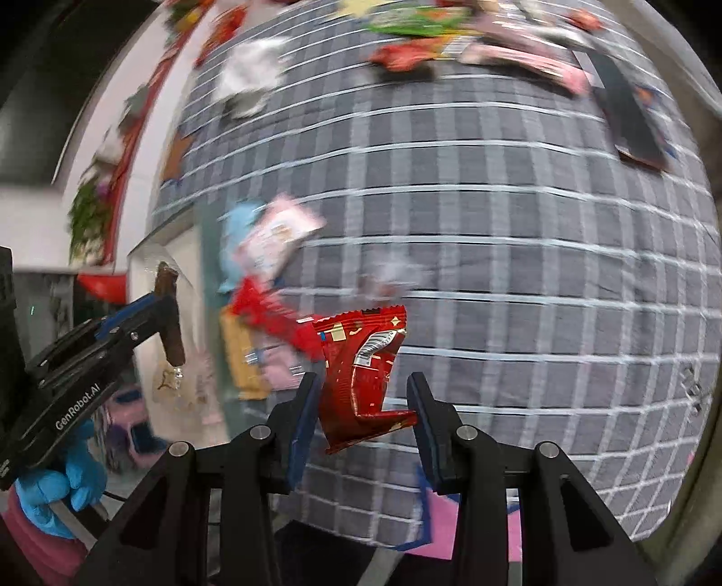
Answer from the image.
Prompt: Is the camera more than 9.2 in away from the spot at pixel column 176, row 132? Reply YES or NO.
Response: YES.

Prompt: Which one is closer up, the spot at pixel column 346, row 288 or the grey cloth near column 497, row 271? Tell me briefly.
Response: The grey cloth near column 497, row 271 is nearer.

